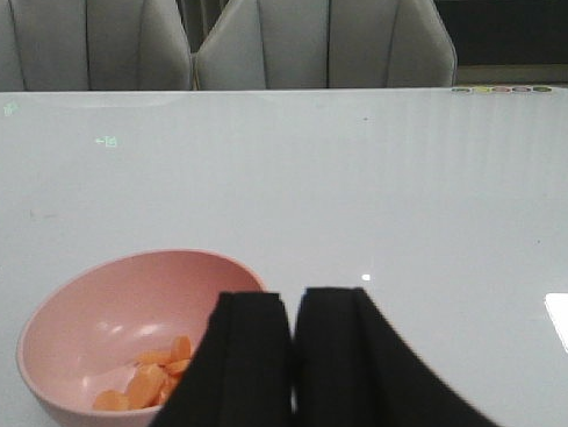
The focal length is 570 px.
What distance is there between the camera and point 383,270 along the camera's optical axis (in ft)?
1.475

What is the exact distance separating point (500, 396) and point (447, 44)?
2.441ft

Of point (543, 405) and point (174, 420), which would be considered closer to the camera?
point (174, 420)

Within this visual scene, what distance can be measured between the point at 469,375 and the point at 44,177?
1.589ft

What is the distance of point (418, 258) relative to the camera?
46.2cm

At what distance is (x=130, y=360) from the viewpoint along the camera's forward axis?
14.71 inches

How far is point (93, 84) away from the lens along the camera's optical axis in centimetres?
115.7

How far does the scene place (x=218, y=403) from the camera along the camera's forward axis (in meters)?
0.081

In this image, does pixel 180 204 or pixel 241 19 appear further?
pixel 241 19

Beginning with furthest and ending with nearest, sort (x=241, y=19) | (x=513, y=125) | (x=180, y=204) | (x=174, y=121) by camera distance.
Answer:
(x=241, y=19)
(x=174, y=121)
(x=513, y=125)
(x=180, y=204)

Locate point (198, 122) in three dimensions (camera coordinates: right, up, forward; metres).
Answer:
(-0.115, 0.121, 0.755)

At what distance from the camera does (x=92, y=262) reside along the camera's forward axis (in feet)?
1.568

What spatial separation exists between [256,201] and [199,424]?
479mm

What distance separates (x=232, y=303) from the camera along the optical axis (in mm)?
107

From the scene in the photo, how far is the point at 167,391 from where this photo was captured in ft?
1.139

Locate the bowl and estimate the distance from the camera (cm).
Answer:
(86,320), 36.7 cm

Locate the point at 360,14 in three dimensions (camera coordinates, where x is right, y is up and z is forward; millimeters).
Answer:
(144, 373, 1050)
